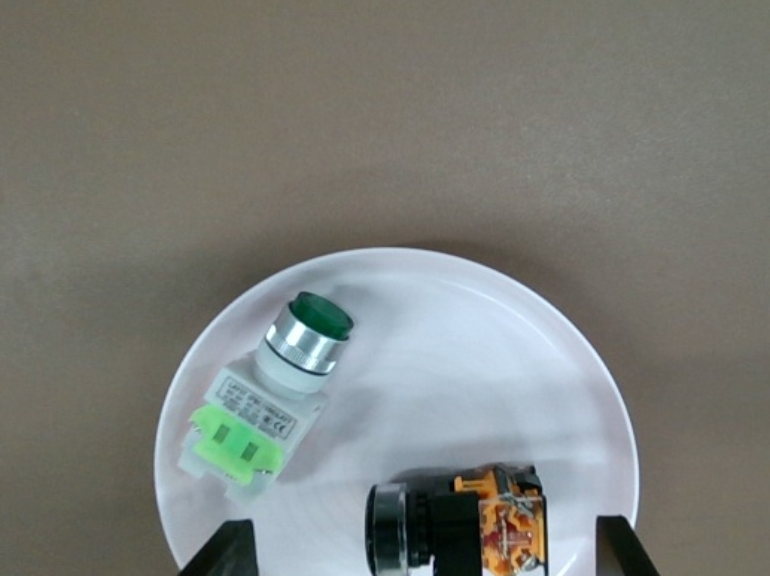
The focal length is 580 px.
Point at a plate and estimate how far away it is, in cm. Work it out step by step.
Position in the image: (462, 374)
Edges: (155, 460), (636, 460)
Size in the image = 636 - 155 = 481 px
Real size ≈ 18.2 cm
Depth = focal length · real size / size in the image = 580 · 18.2 / 481 = 21.9 cm
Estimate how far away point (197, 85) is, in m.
0.212
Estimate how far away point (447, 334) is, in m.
0.223
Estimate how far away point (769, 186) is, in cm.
21.4
